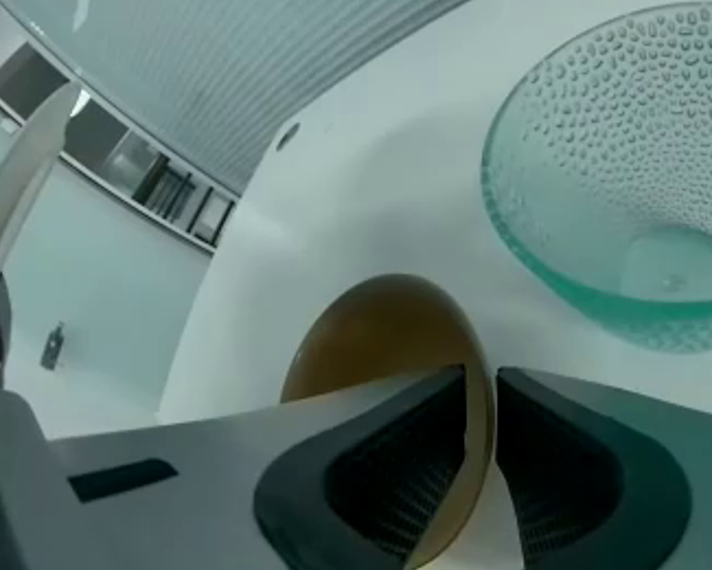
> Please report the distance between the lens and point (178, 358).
536 mm
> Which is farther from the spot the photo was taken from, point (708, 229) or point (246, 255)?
point (246, 255)
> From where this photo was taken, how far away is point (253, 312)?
384 mm
